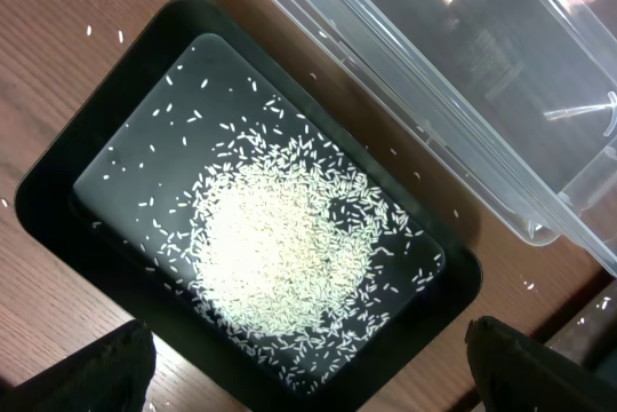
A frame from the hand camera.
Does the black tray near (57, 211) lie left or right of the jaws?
left
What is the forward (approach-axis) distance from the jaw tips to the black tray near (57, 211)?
6.4 in
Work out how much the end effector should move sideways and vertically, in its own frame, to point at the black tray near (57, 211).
left: 7.0 in / down: 1.8 in
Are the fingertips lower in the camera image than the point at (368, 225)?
yes
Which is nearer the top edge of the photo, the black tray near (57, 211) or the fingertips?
the black tray near (57, 211)
